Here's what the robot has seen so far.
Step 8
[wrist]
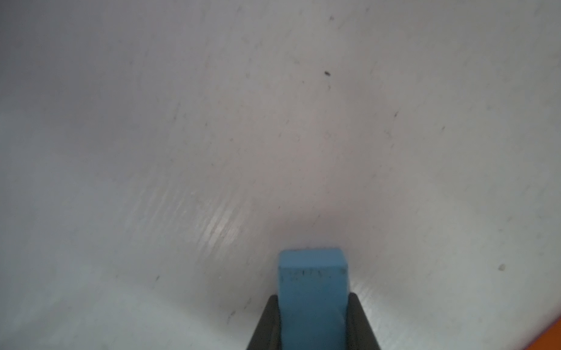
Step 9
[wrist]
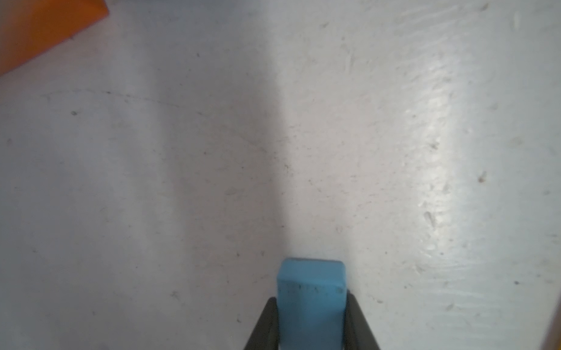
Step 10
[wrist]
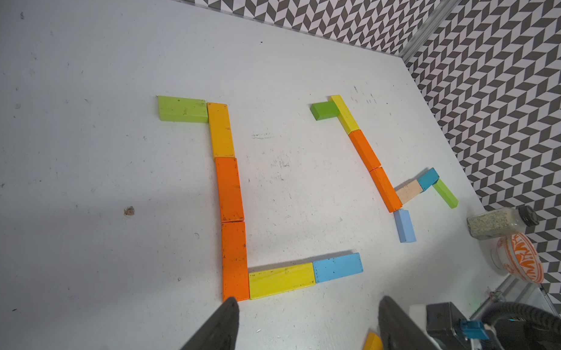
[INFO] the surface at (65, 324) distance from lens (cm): 19.5
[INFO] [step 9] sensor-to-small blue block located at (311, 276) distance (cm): 7.6
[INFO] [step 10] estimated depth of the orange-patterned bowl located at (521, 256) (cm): 39.0
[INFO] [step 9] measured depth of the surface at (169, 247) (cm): 10.4
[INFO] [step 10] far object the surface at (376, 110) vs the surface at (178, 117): surface at (376, 110)
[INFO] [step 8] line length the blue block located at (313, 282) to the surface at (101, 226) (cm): 9.2
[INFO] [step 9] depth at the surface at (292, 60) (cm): 7.6
